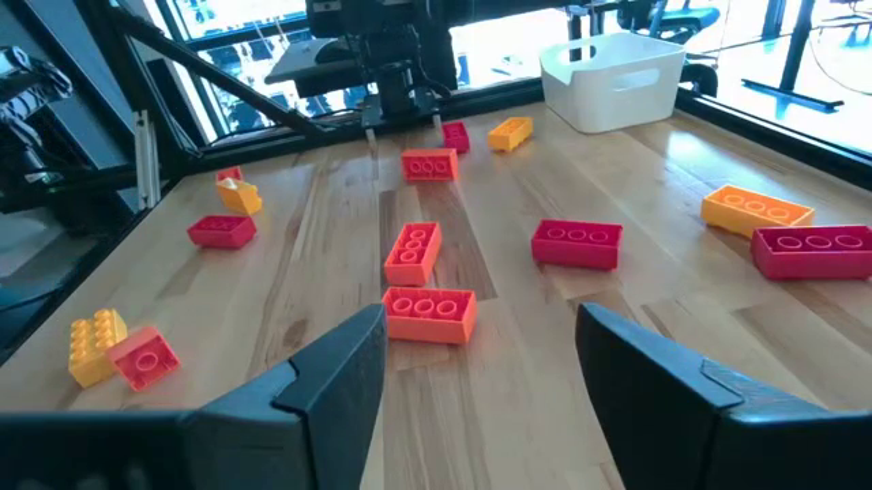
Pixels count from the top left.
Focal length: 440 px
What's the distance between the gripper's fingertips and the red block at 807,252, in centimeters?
It measures 28.0 cm.

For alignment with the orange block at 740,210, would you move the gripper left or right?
From what I can see, right.

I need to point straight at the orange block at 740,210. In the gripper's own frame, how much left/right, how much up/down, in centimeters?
Move the gripper 21.3 cm right and 3.5 cm down.

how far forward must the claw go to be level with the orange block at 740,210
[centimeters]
22.6 cm in the pointing direction.

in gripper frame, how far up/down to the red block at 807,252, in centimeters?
The up/down move of the end effector in its own frame that lines it up with the red block at 807,252 is 4.6 cm down.

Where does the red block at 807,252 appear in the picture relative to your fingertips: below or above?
In the picture, the red block at 807,252 is above the fingertips.

